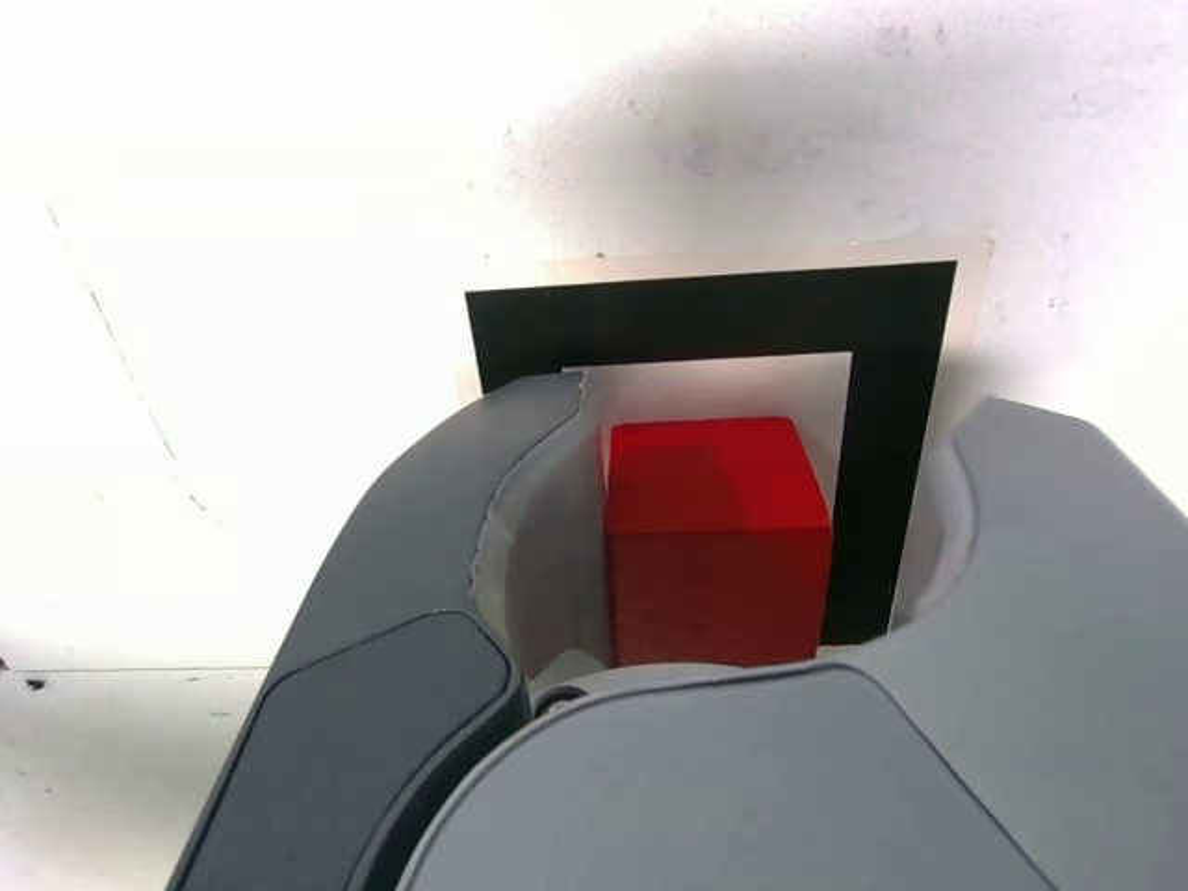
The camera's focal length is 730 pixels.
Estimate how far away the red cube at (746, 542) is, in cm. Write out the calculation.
Real size ~ 3.9 cm
Endpoints: (607, 542), (830, 542)
Apparent size = 830 - 607 = 223 px
Depth = focal length * real size / apparent size = 730 * 3.9 / 223 = 12.8 cm
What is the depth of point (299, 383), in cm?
16.0
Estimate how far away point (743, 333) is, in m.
0.15
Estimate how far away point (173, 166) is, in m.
0.14
